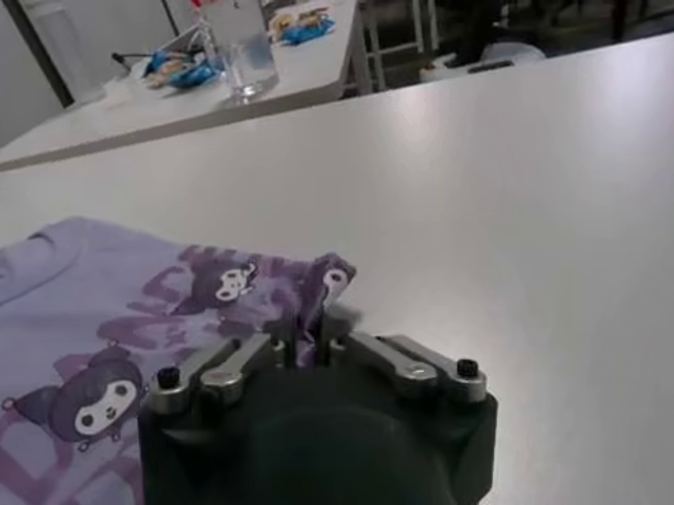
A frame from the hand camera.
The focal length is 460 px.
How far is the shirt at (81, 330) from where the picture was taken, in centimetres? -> 25.9 cm.
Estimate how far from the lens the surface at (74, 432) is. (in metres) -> 0.192 m.
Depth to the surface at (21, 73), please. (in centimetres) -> 168.2 cm.
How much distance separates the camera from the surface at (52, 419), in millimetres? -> 201 mm.
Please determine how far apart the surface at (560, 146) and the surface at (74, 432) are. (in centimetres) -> 33.3 cm.
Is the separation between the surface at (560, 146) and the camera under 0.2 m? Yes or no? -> No.
